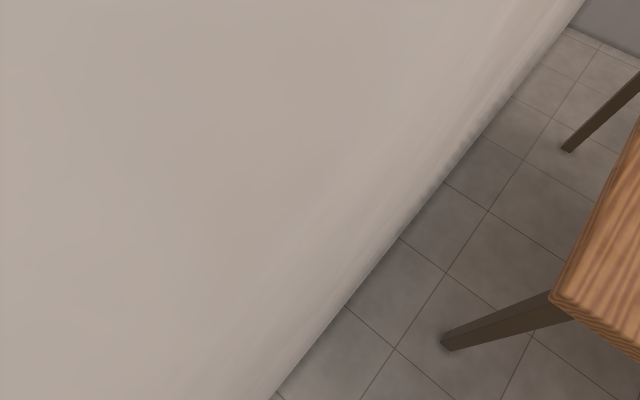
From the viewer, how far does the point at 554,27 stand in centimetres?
133.8

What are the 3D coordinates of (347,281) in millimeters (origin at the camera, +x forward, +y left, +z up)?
(871, -69, -206)

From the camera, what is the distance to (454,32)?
275mm

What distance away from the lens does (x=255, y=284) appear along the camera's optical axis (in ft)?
0.854

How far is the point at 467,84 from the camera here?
487 mm

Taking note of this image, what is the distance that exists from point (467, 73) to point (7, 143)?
0.465 meters

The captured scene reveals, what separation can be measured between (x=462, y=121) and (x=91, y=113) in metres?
0.763

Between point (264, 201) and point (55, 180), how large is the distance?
4.19 inches

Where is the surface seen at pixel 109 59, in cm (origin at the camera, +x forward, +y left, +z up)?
(7.5, 4.6, 3.0)

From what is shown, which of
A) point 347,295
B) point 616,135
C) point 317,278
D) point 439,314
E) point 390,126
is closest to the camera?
point 390,126

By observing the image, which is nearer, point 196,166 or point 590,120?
point 196,166

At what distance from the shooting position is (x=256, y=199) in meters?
0.174

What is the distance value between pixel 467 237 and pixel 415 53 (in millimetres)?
1507

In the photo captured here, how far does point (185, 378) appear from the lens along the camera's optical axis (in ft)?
0.866

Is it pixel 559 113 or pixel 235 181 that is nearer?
pixel 235 181

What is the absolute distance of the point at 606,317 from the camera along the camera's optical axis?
635 mm

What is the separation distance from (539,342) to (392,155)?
1.418 m

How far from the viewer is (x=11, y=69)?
0.204 feet

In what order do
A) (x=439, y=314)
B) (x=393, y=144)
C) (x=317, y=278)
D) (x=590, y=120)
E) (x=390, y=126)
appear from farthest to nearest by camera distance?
1. (x=590, y=120)
2. (x=439, y=314)
3. (x=317, y=278)
4. (x=393, y=144)
5. (x=390, y=126)

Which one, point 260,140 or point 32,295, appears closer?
point 32,295

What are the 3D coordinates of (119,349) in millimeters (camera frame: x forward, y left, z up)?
(155, 90, -67)

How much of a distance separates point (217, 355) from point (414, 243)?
136.0cm

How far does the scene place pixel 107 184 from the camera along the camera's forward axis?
95 mm
